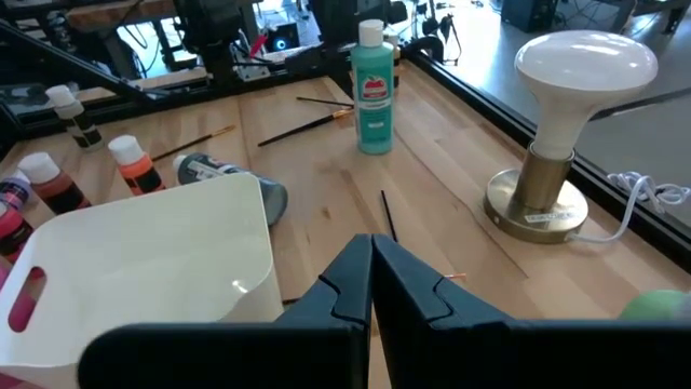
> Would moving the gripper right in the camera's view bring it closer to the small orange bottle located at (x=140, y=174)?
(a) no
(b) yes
a
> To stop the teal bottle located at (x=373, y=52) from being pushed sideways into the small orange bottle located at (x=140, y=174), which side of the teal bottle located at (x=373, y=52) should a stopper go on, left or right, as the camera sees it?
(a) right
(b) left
b
